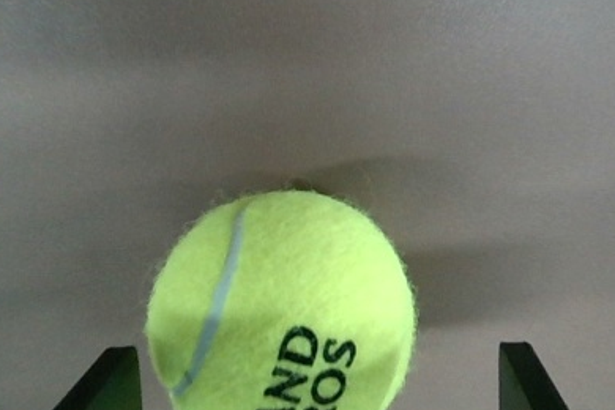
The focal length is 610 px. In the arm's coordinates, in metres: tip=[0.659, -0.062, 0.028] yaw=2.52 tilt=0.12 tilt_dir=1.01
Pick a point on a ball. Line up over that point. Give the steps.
Ball: pixel (281, 316)
Going straight down, the gripper lands at: (319, 355)
Error right in the picture ~ -0.006 m
Error up in the picture ~ 0.027 m
Picture right, in the arm's axes = (cos(yaw), sin(yaw)) = (cos(2.52), sin(2.52)) = (-0.813, 0.582)
Picture up, in the arm's axes = (-sin(yaw), cos(yaw)) = (-0.582, -0.813)
Move = error right * picture right + error up * picture up = -0.006 * (-0.813, 0.582) + 0.027 * (-0.582, -0.813) = (-0.011, -0.025) m
Target = tip + move = (0.659, -0.062) + (-0.011, -0.025) = (0.648, -0.087) m
Length of the move = sqrt((-0.011)**2 + (-0.025)**2) = 0.027 m
Already lined up (within 0.02 m)? 0.027 >= 0.02, so no
